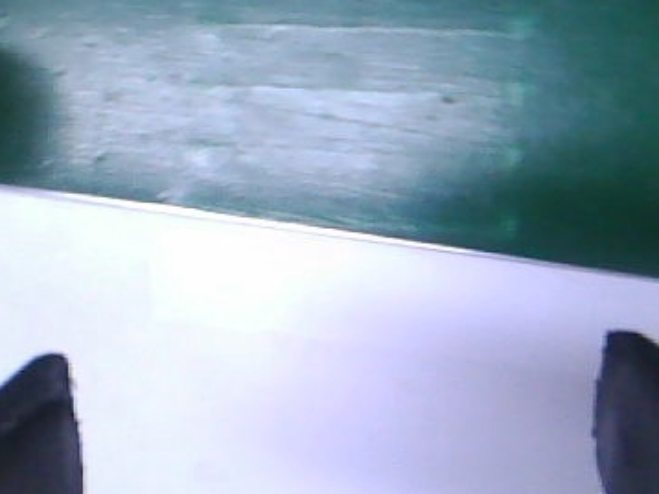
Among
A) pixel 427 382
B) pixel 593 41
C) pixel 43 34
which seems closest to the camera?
pixel 593 41

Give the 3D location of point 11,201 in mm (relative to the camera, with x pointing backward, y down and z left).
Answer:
(-296, -15, 103)

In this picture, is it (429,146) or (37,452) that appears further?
(429,146)

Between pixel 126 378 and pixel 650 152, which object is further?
pixel 126 378

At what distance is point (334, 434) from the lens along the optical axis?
28.6 centimetres

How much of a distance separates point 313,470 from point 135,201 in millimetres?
114

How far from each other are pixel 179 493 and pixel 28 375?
0.201 m

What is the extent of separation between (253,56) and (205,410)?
0.128m

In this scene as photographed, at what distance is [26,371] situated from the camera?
10.6 centimetres

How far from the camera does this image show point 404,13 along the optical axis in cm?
20.3

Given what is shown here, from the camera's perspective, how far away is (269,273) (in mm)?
285

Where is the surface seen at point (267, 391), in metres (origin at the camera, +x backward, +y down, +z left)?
(-0.289, 0.045, 0.019)

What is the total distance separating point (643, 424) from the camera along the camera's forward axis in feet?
0.332

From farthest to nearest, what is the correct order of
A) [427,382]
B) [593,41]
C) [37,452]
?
[427,382], [593,41], [37,452]

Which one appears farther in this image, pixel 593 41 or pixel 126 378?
pixel 126 378

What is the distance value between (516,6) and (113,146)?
0.100 metres

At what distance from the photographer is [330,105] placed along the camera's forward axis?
8.19 inches

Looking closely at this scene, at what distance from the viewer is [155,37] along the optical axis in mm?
213

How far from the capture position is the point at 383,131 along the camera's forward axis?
206 mm

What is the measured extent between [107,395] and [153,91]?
0.121 m

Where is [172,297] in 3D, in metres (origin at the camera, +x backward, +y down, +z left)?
(-0.291, 0.016, 0.050)

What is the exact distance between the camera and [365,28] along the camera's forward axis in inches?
8.08
